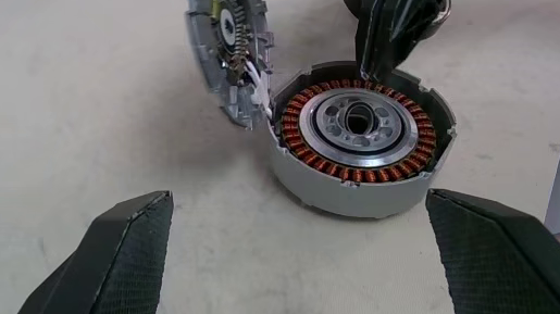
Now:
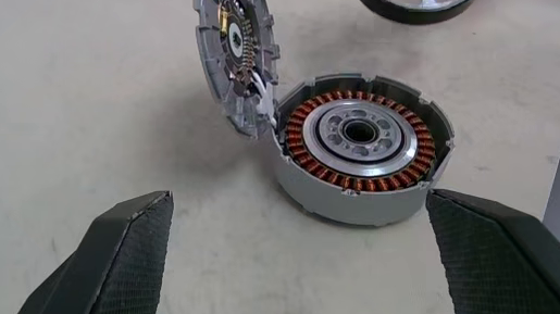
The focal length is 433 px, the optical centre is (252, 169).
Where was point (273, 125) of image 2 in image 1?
[268, 116]
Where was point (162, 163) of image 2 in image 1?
[154, 157]
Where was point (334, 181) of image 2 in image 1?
[333, 173]
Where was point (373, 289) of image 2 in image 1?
[375, 284]
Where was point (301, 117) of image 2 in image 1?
[298, 107]
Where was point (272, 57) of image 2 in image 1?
[266, 45]
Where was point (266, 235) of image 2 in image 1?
[264, 229]
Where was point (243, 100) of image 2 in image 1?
[236, 90]
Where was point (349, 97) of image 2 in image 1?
[347, 85]
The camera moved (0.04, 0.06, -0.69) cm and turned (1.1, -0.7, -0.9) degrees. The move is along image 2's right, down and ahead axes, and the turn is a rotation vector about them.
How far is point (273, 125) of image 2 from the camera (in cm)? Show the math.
Same point in image 1: (268, 116)
Lens distortion: small
Corrected for the turn = (268, 116) rotated by (-1.1, 0.7, 0.9) degrees = (274, 125)
Disparity in x = 274 − 273 = 1 px, too small to triangulate
Depth by eye ≈ 20.2 cm
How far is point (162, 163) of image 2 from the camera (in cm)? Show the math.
Same point in image 1: (154, 157)
Lens distortion: small
Corrected for the turn = (154, 157) rotated by (-1.1, 0.7, 0.9) degrees = (160, 164)
Disparity in x = 160 − 162 = -2 px, too small to triangulate
Depth by eye ≈ 22.3 cm
